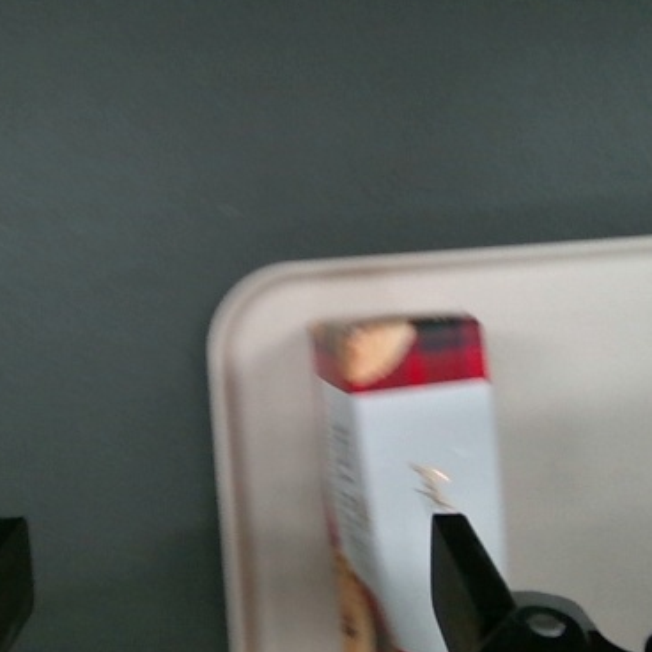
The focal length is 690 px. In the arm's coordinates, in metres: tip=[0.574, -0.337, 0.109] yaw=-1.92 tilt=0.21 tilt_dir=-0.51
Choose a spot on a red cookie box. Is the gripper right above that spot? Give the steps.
Red cookie box: pixel (410, 484)
Spot straight below the gripper: (235, 440)
Offset right in the picture: about 0.051 m
Offset up in the picture: about 0.000 m
Picture right, in the arm's axes = (cos(yaw), sin(yaw)) = (cos(-1.92), sin(-1.92)) = (-0.342, -0.940)
Picture up, in the arm's axes = (-sin(yaw), cos(yaw)) = (0.940, -0.342)
Move = offset right * picture right + offset up * picture up = 0.051 * (-0.342, -0.940) + 0.000 * (0.940, -0.342) = (-0.017, -0.048) m
Goal = tip + move = (0.574, -0.337) + (-0.017, -0.048) = (0.557, -0.385) m
Length of the move = sqrt((-0.017)^2 + (-0.048)^2) = 0.051 m
Lined up (within 0.02 m)? 0.051 >= 0.02, so no
